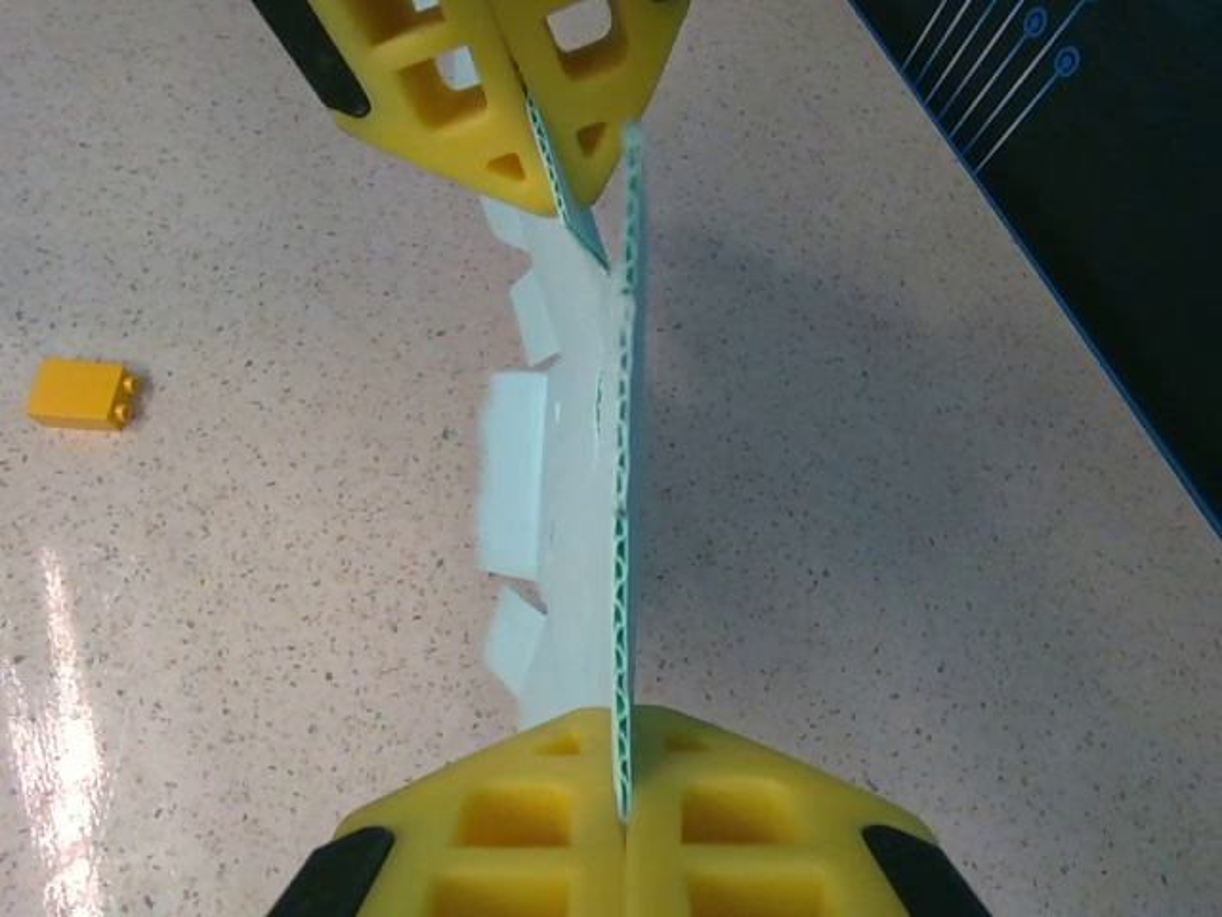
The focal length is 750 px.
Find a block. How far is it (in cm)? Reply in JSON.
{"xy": [81, 396], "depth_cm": 37.2}
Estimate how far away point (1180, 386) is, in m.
0.47
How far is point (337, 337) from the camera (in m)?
0.42
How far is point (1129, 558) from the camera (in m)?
0.44
